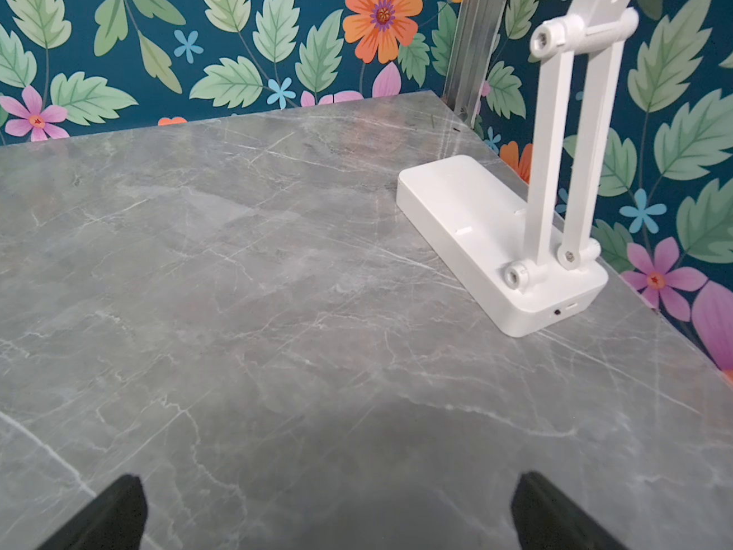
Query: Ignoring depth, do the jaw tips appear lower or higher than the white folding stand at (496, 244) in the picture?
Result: lower
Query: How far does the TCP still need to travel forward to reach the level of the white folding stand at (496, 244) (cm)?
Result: 16.0
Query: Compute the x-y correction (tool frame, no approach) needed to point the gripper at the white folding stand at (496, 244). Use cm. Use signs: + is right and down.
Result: (11.1, -0.1)
